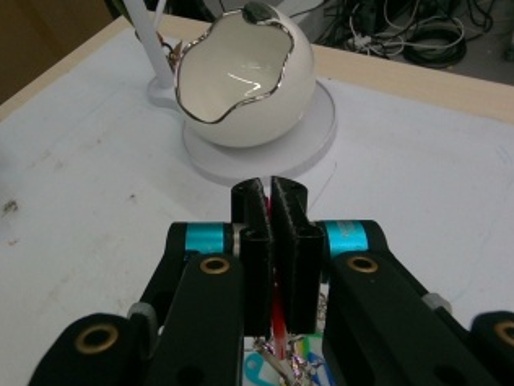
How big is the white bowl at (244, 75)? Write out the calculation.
Physical size: about 12.5 cm
Edges: (190, 127), (302, 33)
Apparent size = sqrt((302 - 190)^2 + (127 - 33)^2) = 146 px
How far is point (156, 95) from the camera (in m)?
0.447
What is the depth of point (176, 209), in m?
0.349
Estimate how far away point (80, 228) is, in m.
0.363
